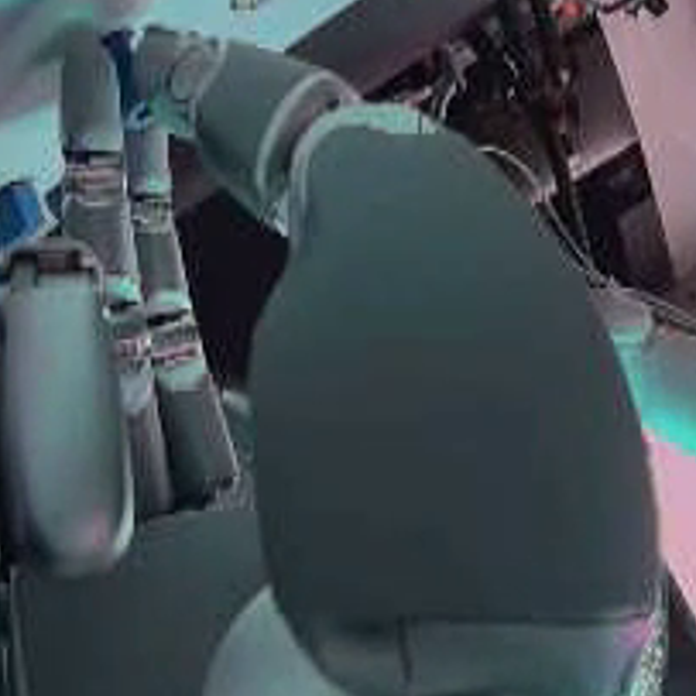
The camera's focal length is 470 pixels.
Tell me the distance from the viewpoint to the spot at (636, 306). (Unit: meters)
Around 0.450 m.
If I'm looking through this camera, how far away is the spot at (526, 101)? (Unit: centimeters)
Around 57.3 cm.
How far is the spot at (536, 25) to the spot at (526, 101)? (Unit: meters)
Around 0.083 m.
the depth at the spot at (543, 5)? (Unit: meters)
Around 0.529 m.
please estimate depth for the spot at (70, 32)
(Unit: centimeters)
Around 8.7 cm.
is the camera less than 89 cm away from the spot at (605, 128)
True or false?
False.
